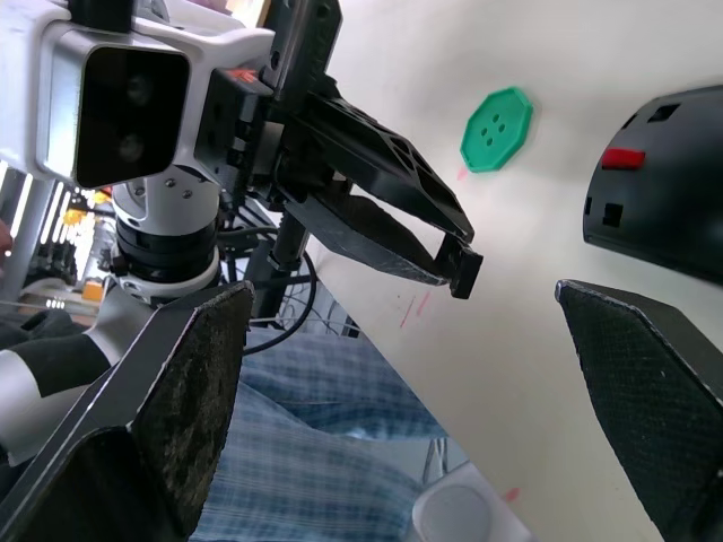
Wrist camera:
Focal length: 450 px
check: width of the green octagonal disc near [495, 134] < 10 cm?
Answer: yes
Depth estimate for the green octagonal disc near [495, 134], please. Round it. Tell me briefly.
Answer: The green octagonal disc near [495, 134] sits about 24 cm away.
